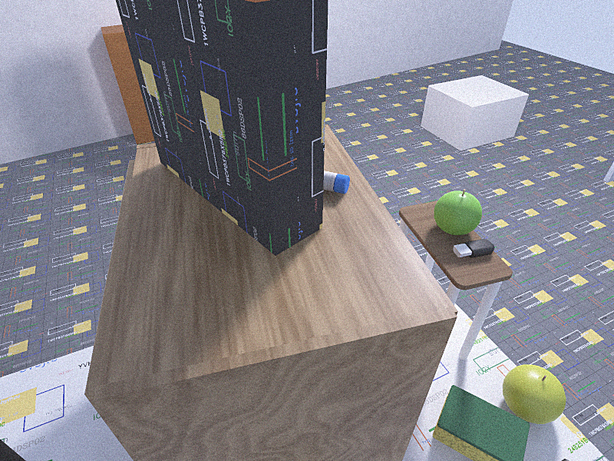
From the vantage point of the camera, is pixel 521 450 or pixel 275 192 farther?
pixel 521 450

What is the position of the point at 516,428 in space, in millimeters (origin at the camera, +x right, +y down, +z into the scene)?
(276, 261, 512)

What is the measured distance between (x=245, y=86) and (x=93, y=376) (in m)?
0.211

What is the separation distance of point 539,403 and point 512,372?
52 mm

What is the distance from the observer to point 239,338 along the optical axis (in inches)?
10.27

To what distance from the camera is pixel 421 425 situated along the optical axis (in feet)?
1.825

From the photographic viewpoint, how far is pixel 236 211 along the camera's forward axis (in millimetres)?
341

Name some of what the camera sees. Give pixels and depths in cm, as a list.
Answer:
- sponge (480, 429): 51.2 cm
- plug (474, 248): 51.5 cm

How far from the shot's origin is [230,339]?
26.1 centimetres

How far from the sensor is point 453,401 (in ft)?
1.775

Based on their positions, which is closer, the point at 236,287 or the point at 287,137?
the point at 287,137

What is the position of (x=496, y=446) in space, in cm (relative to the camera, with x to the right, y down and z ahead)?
(24.2, 27.6, 49.5)

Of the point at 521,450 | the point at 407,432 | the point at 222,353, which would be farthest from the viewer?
the point at 521,450

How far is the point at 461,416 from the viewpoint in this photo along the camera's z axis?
52.5 centimetres

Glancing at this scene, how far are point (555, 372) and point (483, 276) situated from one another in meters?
1.324

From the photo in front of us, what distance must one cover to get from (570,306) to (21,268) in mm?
2617

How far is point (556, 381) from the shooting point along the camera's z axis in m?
0.535

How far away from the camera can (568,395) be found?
141.9 cm
